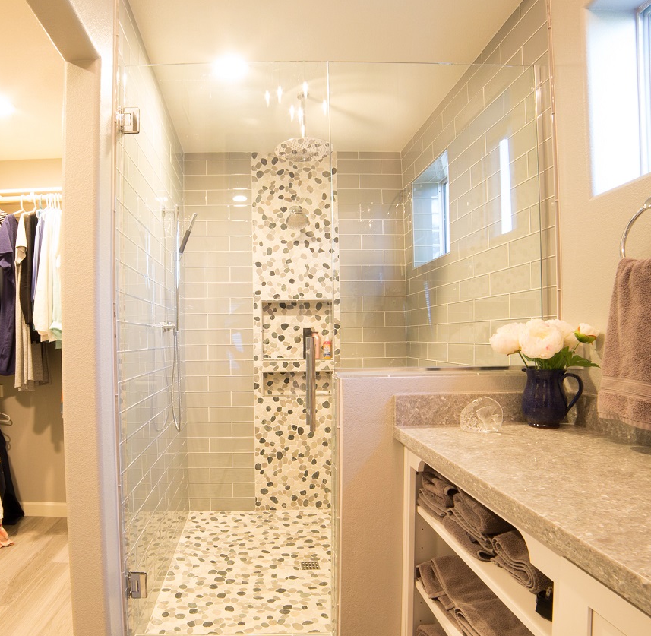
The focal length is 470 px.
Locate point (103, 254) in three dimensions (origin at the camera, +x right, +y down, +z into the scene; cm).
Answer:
(-72, -20, 158)

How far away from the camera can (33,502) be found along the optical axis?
11.0 feet

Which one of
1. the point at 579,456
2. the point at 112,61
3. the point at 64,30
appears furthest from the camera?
the point at 112,61

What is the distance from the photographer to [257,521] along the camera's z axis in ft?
7.50

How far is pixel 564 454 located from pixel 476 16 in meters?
1.80

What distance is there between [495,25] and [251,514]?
8.06 ft

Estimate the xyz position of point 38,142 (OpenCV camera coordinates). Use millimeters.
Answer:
(-1798, -1096, 3116)

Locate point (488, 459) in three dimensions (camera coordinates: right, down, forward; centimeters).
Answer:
(38, 33, 107)

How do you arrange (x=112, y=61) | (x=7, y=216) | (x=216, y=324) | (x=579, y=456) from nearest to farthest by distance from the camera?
(x=579, y=456) < (x=112, y=61) < (x=216, y=324) < (x=7, y=216)

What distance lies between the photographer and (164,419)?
6.72ft

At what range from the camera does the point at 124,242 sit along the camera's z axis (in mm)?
1753

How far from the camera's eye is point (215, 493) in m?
2.19

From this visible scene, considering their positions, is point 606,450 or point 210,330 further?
point 210,330

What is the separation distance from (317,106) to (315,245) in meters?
0.54

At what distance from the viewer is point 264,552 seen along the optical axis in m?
2.28

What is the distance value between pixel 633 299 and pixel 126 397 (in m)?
1.64

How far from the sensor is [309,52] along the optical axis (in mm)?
2253

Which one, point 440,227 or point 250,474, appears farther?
point 250,474

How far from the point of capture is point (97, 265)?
60.7 inches

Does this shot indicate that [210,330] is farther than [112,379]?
Yes

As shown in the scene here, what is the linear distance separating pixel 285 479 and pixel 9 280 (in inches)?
81.5

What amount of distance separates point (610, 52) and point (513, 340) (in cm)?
96

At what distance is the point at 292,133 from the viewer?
1.96 m
